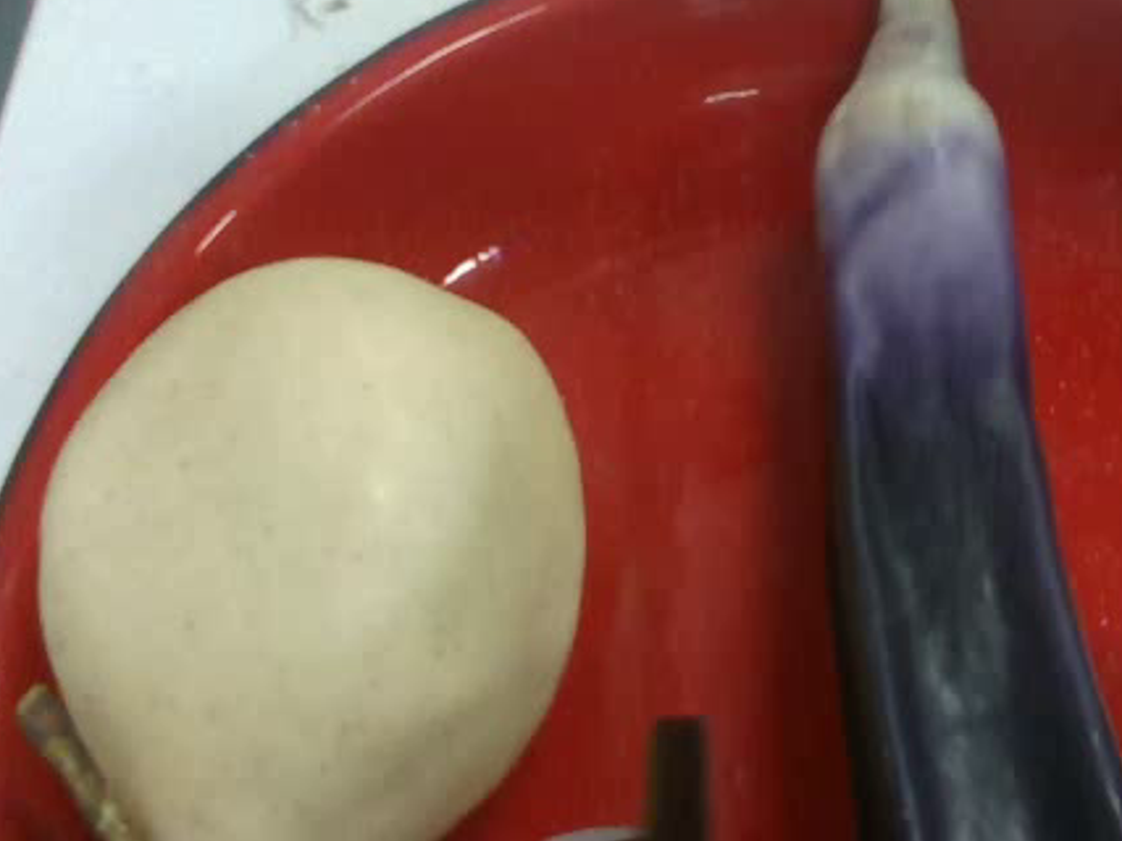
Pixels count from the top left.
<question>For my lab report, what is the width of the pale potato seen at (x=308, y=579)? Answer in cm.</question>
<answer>8.4cm</answer>
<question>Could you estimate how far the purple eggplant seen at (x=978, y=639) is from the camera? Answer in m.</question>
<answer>0.208m</answer>
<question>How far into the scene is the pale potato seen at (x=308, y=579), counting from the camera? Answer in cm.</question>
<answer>19.1cm</answer>
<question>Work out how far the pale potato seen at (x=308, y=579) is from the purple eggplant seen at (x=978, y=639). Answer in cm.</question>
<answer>8.6cm</answer>
